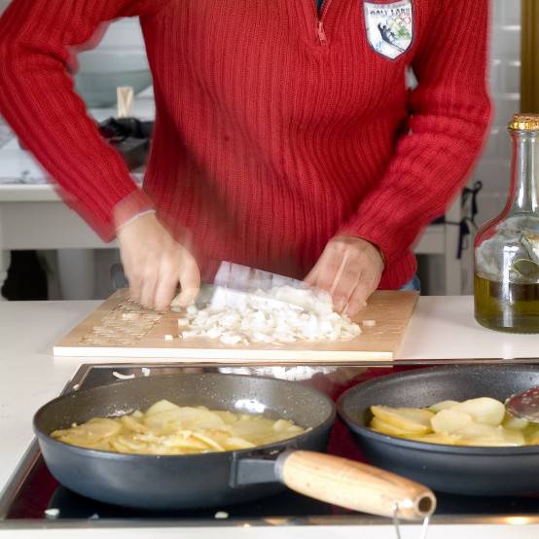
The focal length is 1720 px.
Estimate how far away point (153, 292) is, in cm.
199.2
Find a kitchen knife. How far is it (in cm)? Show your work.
Pixel: (255, 289)
Opposite edges: (203, 286), (329, 294)
Span in the image = √((329 − 203)² + (294 − 286)²) = 126 px
Real span ≈ 14.8 cm
Distance from the camera = focal length × real span ÷ span in the image = 1720 × 14.8 ÷ 126 = 202.0 cm
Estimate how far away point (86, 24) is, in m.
2.036
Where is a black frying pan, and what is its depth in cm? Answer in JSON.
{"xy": [521, 458], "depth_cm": 146.1}
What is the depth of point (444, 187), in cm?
225.1
